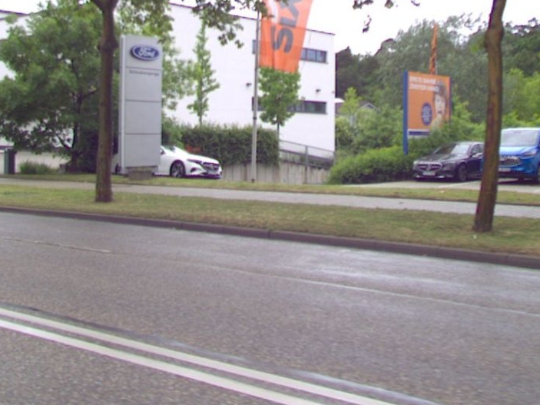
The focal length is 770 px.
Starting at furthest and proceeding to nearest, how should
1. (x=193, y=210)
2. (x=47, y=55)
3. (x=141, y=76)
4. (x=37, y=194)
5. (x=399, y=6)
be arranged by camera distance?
(x=47, y=55) > (x=141, y=76) > (x=37, y=194) > (x=399, y=6) > (x=193, y=210)

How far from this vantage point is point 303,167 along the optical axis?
39.0m

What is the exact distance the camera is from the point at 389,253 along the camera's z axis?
11.6 m

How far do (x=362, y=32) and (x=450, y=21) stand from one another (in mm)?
66544

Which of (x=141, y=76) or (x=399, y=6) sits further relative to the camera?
(x=141, y=76)

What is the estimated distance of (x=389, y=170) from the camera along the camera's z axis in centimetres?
2988

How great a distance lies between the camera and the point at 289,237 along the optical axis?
1272 centimetres

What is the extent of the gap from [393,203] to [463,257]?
6.66 meters

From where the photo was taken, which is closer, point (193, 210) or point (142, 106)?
point (193, 210)

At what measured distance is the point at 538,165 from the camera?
26303 mm

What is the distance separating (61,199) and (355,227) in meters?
9.44

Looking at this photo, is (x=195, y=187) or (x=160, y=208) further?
(x=195, y=187)

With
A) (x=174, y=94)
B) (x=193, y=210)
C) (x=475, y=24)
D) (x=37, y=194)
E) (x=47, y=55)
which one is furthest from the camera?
(x=475, y=24)

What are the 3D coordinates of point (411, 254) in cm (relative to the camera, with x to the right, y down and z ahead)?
(206, 72, 1140)

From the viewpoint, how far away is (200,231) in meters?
13.9

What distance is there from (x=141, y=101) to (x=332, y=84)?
3666cm

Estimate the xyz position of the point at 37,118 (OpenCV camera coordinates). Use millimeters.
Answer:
(-8301, -2873, 26824)

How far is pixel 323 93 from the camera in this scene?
2340 inches

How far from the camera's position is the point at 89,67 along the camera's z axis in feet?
88.4

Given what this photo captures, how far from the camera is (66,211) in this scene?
16.5 meters

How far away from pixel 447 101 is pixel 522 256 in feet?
74.5

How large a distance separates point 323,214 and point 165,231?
310cm

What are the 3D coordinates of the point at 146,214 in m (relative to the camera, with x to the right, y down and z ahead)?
(-2.50, 0.22, 15.49)
